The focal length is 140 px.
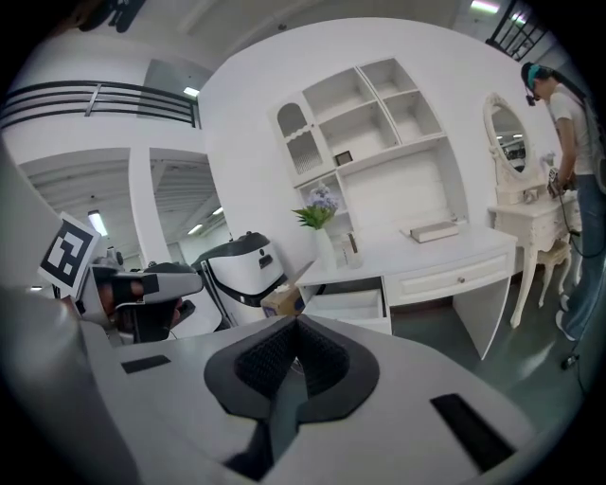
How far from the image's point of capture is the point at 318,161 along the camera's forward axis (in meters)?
0.801

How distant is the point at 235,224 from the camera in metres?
1.572

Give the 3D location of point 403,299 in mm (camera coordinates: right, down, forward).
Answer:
(406, 223, 470)

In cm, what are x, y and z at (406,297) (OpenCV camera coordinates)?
(41.4, 21.4, 46.4)

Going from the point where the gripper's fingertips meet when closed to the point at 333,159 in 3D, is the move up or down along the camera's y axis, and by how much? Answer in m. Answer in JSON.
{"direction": "up", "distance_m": 0.576}

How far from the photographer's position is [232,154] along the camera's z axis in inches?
53.33

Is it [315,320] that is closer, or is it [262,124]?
[315,320]

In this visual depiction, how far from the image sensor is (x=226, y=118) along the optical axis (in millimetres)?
1266

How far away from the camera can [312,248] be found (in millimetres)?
1230

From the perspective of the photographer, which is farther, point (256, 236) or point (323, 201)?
point (256, 236)

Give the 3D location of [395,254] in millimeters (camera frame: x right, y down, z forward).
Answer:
(432, 51, 583)

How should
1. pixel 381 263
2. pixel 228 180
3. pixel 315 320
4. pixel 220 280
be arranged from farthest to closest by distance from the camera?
pixel 228 180 > pixel 220 280 > pixel 381 263 > pixel 315 320

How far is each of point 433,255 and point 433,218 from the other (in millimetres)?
587

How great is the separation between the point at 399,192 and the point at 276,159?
3.385 feet

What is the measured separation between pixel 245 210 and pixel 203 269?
2.507ft

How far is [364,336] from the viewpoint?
7.4 centimetres

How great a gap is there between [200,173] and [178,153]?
3.511ft

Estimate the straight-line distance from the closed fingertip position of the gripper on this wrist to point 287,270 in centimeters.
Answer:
132.0

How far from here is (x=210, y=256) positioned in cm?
91.4

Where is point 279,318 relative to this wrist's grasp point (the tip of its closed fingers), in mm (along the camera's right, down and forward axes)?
(-9, 4, -6)

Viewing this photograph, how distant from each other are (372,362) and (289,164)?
3.318 feet

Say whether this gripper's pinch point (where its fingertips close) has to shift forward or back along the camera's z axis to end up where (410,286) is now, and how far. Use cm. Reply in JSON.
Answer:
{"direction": "forward", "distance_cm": 34.2}

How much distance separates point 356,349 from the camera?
0.202ft

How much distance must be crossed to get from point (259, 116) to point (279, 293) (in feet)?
5.170

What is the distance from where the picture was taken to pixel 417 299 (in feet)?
1.466

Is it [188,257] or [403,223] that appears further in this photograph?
[188,257]

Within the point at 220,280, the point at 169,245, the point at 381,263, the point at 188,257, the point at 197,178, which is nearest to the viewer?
the point at 381,263
